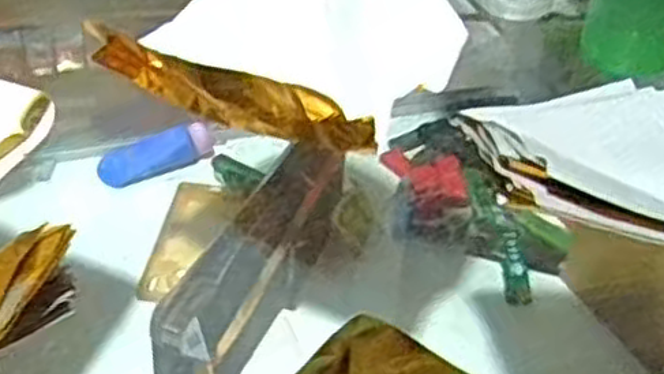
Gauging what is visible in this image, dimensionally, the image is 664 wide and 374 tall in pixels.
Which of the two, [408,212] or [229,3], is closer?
[229,3]

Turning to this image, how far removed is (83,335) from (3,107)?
0.25 meters

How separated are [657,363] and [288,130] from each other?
0.38 metres

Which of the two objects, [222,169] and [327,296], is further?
[222,169]

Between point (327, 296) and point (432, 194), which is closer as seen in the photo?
point (327, 296)

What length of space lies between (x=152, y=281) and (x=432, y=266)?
24.2 centimetres

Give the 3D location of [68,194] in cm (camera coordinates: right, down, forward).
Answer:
(-25.8, 0.8, 85.9)

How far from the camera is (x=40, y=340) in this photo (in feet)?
2.27

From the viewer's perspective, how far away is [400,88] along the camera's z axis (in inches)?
21.79

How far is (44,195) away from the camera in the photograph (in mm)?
851

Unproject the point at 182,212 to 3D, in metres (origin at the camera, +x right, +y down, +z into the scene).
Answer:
(-0.138, 0.023, 0.818)

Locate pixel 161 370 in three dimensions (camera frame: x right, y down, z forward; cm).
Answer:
(-11.8, 12.7, 61.7)

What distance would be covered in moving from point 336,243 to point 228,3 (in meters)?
0.25

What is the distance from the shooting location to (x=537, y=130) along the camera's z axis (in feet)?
1.75

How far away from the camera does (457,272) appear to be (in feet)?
2.63

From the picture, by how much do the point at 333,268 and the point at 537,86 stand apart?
401 mm

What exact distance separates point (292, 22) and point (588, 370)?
0.37 m

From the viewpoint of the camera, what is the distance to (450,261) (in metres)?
0.81

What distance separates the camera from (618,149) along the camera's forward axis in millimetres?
521

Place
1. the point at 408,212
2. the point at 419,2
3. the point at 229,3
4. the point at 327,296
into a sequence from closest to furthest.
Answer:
1. the point at 419,2
2. the point at 229,3
3. the point at 327,296
4. the point at 408,212

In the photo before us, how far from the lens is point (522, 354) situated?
755 millimetres

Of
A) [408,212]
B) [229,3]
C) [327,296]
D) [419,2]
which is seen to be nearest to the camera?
[419,2]

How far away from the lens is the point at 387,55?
569mm
